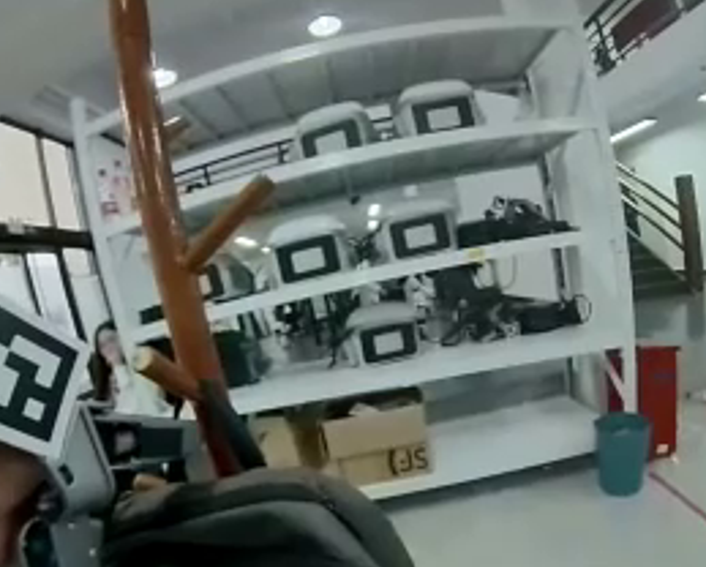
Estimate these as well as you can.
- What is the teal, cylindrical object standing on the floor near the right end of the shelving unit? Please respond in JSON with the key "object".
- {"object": "waste bin"}
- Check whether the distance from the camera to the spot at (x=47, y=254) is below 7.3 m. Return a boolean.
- True
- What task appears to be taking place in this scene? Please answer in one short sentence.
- No particular task is evident, as the view mainly shows equipment stored on a shelving unit.
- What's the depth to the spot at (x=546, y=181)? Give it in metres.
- Depth: 2.00 m.
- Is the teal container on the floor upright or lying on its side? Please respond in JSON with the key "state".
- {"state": "upright"}
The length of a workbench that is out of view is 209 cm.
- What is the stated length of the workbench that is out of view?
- 209 cm
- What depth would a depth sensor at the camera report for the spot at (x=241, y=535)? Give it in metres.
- 0.22 m or so.
